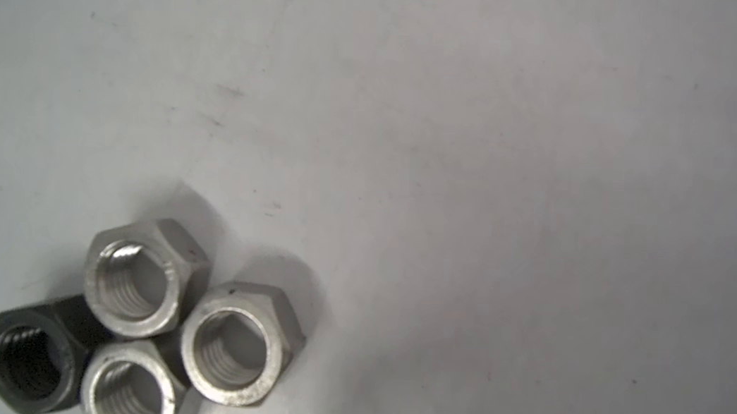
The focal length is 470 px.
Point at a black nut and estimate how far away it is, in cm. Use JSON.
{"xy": [42, 343], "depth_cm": 11.0}
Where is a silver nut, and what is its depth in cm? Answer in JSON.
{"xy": [146, 273], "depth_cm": 11.2}
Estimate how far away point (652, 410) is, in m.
0.106
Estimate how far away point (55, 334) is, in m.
0.104
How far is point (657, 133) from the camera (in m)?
0.103
